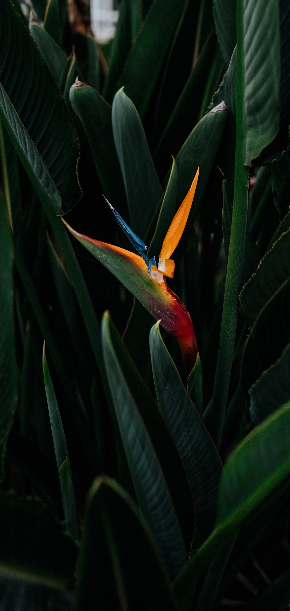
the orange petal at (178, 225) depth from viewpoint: 450 millimeters
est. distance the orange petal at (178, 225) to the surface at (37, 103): 223 millimeters
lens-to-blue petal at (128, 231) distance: 475 millimeters
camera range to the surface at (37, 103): 527 millimeters
